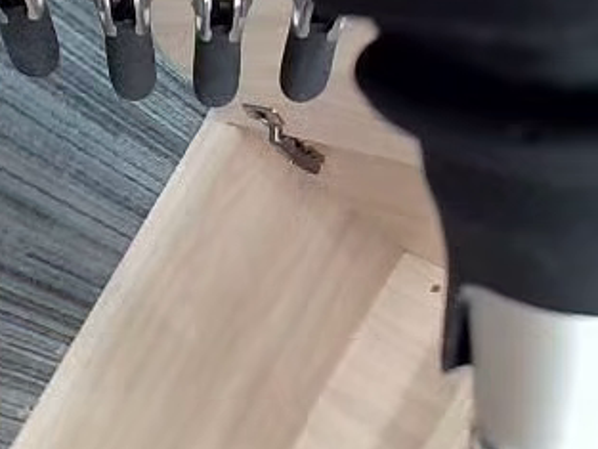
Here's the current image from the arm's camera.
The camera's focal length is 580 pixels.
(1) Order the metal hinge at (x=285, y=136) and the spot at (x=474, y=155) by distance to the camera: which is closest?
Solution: the spot at (x=474, y=155)
